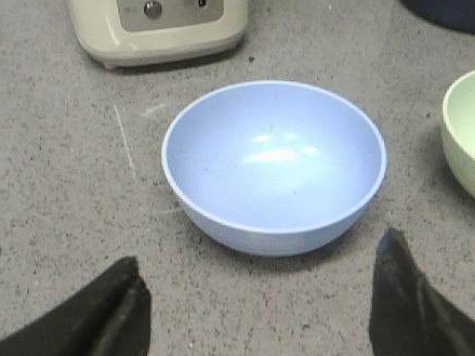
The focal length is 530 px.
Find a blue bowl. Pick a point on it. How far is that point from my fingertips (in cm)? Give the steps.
Where the fingertips would meet: at (269, 333), depth ≈ 11.6 cm
Blue bowl: at (274, 165), depth ≈ 37.1 cm
Ahead = object depth - fingertip depth = 37.1 - 11.6 = 25.5 cm
Right of the fingertips ≈ 0.3 cm
Down from the fingertips ≈ -4.5 cm
Straight-line distance = √(ahead² + right² + down²) = √(25.5² + 0.3² + (-4.5)²) = 25.9 cm
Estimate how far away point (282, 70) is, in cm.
46.7
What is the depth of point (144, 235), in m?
0.339
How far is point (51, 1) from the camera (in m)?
0.540
